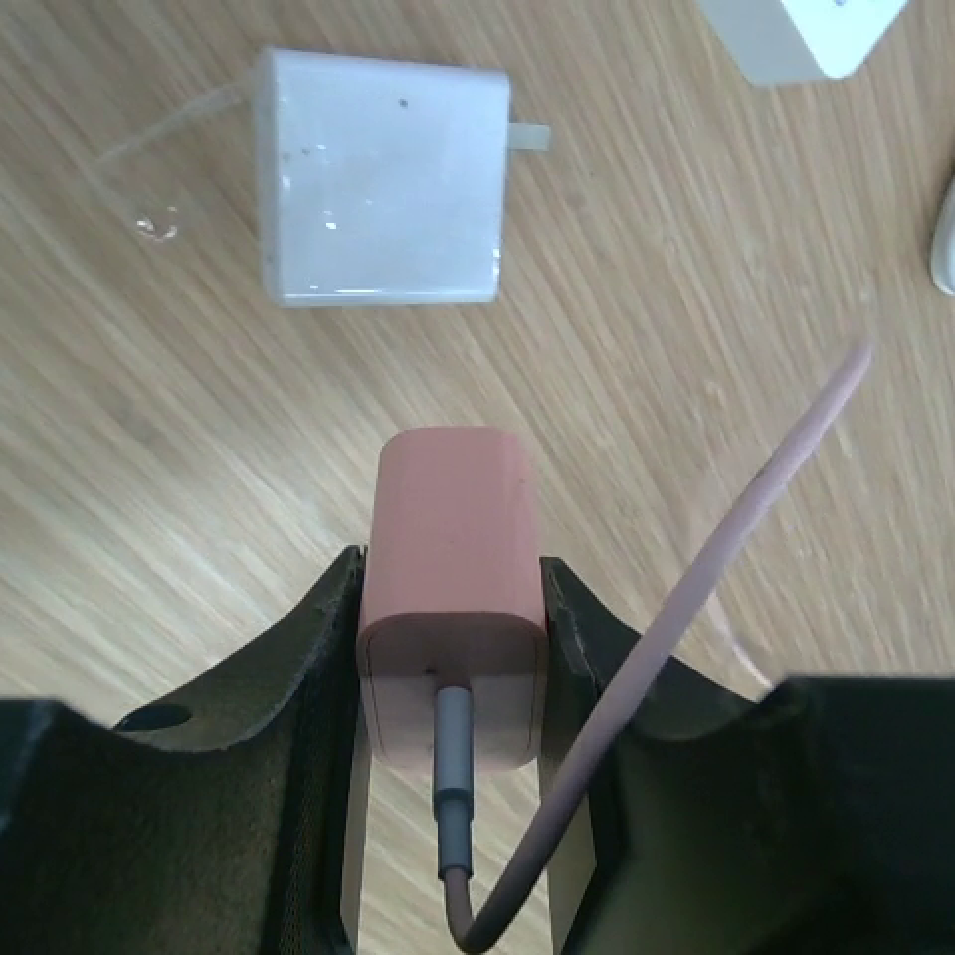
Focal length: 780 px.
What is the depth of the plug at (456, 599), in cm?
11.3
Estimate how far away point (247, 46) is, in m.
0.181
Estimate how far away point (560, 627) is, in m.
0.108
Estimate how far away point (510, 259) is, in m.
0.228
